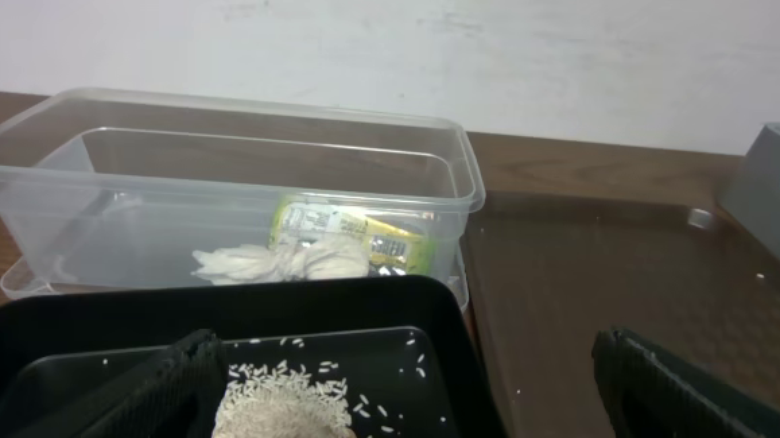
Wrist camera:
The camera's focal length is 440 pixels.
Q1. Which way should I jog the tool to line it up with the black tray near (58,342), left or right? Return JSON.
A1. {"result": "left"}

Q2. How far ahead of your fingertips is the black tray, counting only the way the gripper faces? In meters, please. Return JSON.
A2. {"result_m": 0.124}

